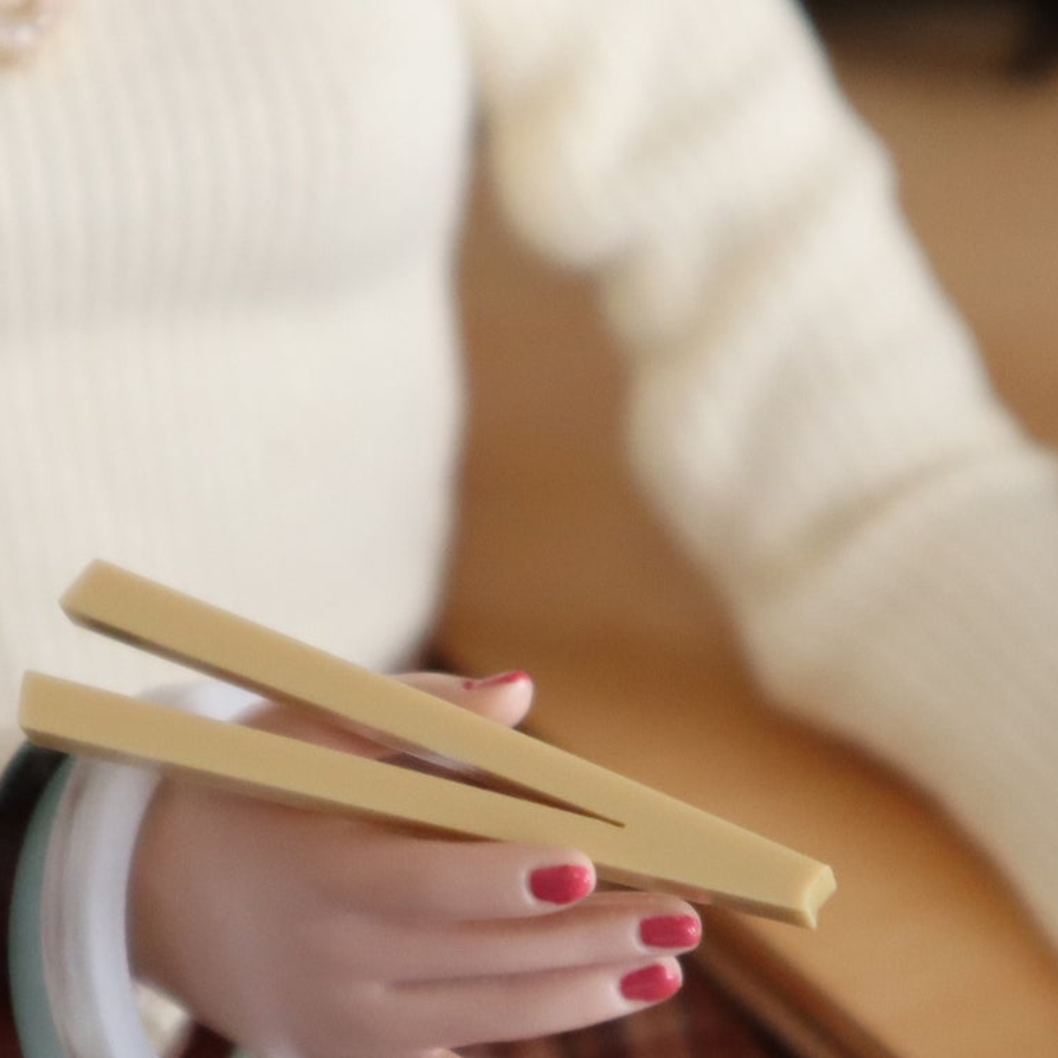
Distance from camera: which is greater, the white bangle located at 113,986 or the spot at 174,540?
the spot at 174,540
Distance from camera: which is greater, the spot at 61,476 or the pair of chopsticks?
the spot at 61,476
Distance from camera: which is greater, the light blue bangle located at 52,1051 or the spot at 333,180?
the spot at 333,180
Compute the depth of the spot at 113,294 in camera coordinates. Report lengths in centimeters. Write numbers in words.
seventeen centimetres
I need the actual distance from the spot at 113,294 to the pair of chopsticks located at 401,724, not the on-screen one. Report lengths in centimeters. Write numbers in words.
six centimetres
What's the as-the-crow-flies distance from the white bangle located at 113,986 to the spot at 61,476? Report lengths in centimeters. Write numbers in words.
five centimetres
